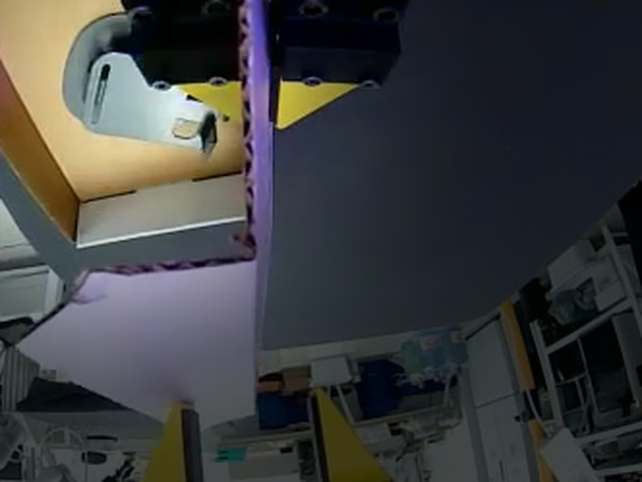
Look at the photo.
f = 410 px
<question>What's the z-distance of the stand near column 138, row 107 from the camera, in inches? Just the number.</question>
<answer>7.6</answer>
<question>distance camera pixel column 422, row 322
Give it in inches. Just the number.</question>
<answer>28.3</answer>
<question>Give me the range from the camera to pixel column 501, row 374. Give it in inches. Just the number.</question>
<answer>147.9</answer>
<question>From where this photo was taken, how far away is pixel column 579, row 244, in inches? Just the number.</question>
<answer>100.3</answer>
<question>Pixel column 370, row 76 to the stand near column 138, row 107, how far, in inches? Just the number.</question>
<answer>6.0</answer>
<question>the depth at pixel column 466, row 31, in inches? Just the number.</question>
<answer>8.4</answer>
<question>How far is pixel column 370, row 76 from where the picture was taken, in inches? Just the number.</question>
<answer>3.5</answer>
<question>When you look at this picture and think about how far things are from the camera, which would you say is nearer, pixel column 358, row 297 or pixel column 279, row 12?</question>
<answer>pixel column 279, row 12</answer>
